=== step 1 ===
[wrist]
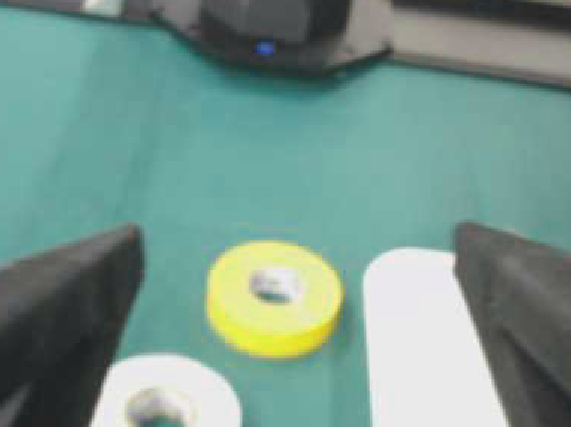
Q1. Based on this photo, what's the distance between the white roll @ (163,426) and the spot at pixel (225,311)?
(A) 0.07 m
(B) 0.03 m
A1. (A)

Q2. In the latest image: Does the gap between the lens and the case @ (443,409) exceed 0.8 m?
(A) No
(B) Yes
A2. (A)

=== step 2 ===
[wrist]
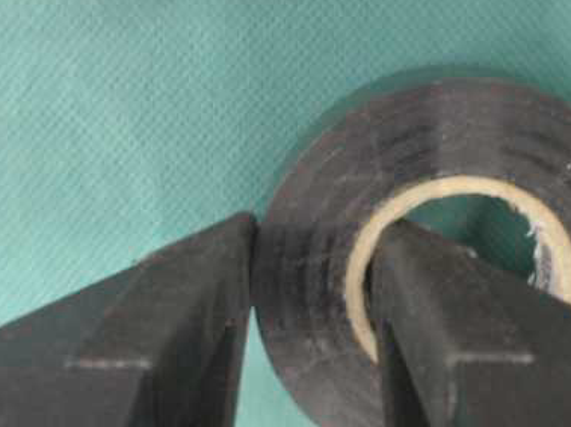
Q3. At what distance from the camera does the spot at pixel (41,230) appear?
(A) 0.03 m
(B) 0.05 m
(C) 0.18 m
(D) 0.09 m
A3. (C)

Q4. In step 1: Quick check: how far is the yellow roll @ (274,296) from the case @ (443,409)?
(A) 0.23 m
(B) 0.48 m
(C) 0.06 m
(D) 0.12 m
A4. (D)

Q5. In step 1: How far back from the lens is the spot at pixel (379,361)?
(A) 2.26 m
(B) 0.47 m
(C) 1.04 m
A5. (B)

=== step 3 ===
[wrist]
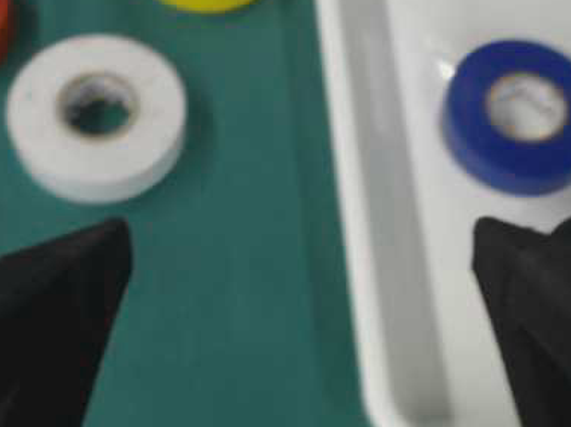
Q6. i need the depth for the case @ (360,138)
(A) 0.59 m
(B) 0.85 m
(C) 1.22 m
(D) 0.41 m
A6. (D)

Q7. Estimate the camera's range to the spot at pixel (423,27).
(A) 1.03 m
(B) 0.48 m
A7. (B)

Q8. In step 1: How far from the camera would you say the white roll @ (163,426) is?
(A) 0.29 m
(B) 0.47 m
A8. (B)

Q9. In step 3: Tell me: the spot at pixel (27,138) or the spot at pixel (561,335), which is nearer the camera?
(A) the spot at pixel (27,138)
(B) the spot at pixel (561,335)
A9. (B)

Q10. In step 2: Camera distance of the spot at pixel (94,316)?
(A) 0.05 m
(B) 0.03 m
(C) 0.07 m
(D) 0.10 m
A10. (D)

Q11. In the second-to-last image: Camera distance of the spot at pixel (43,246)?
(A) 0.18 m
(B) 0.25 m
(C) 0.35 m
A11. (A)

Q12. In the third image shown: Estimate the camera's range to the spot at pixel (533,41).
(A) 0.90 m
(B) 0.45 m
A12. (B)

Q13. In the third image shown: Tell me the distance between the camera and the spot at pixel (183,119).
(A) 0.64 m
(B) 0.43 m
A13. (B)

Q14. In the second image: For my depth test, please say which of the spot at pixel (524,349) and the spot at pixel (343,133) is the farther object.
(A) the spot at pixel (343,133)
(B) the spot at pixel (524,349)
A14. (A)

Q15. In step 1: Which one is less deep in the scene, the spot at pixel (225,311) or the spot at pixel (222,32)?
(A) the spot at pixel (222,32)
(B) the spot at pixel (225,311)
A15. (B)

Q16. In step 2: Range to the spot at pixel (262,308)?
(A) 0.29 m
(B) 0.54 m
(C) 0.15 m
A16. (C)

